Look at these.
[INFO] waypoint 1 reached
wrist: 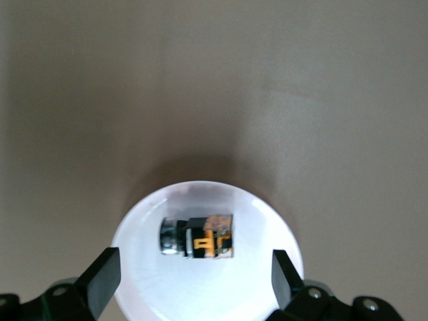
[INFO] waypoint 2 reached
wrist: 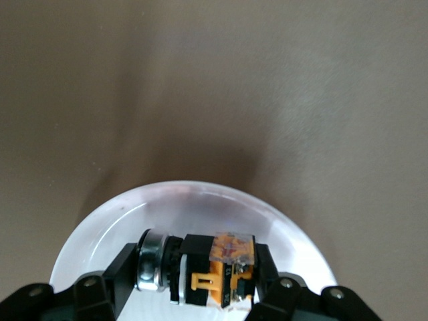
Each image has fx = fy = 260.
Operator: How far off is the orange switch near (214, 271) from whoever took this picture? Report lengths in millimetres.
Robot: about 128mm
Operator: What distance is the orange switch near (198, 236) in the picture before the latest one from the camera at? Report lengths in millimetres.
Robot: about 222mm
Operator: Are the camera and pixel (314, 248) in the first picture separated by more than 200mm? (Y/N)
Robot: Y
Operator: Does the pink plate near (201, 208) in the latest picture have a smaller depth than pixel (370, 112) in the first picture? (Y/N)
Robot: Y
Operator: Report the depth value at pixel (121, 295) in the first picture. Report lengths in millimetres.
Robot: about 264mm
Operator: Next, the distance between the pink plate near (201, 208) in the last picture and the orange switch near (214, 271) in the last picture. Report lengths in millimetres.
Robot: about 39mm
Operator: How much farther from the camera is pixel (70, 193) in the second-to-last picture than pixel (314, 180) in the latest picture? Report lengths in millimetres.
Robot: 107mm
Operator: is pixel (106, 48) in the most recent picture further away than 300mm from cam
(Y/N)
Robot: N
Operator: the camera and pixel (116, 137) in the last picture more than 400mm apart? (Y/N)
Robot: N
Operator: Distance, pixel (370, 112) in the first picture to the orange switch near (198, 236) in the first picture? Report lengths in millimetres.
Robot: about 187mm
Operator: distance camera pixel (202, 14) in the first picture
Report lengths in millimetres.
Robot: about 227mm
